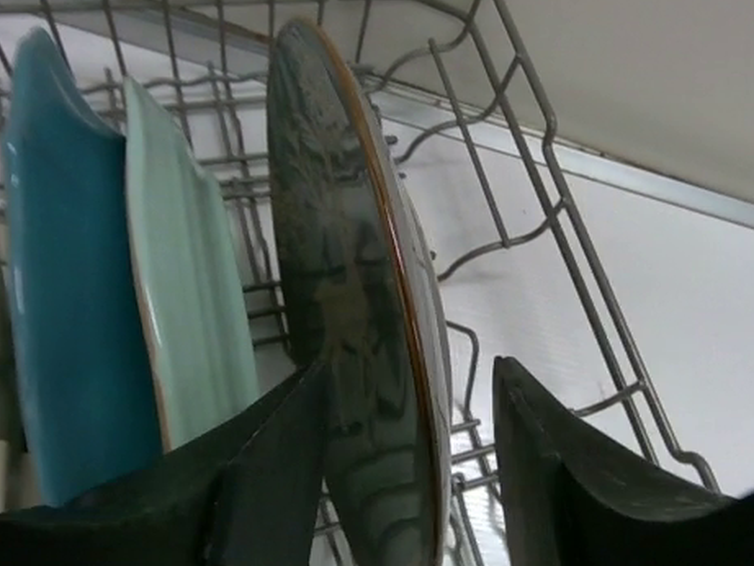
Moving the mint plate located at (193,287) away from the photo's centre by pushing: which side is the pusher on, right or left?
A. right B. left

A. right

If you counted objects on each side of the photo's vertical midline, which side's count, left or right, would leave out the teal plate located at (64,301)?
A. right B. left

A. right

